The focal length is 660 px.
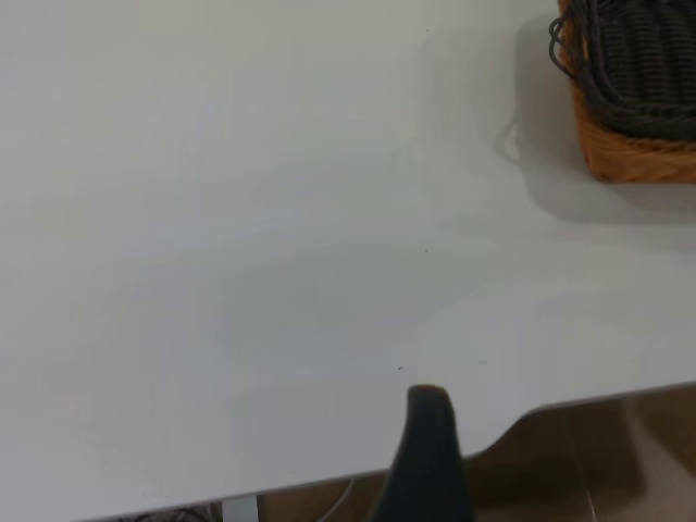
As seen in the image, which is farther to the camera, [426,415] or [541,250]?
[541,250]

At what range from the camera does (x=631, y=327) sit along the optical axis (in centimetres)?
45.4

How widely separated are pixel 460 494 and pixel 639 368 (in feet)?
1.280

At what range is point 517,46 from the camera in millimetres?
554

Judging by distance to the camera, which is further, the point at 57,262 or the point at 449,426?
the point at 57,262

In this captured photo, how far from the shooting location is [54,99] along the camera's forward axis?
1.773 feet

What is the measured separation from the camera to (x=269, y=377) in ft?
1.465

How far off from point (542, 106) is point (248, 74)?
0.238 m

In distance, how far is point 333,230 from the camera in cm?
49.1

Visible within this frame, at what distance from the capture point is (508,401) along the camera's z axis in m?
0.430

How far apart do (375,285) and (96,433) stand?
20.8 cm

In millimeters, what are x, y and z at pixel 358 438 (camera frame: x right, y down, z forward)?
(2, 110, 430)

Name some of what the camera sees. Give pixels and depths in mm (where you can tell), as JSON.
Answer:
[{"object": "baskets", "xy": [637, 97]}, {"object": "floor", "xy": [586, 456], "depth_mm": 986}]

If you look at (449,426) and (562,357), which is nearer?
(449,426)

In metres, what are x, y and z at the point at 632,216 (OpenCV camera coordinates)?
(0.200, -0.038, 0.484)

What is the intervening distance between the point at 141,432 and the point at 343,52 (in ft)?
1.104

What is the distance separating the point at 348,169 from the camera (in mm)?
512

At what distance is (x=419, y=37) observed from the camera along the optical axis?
1.835ft
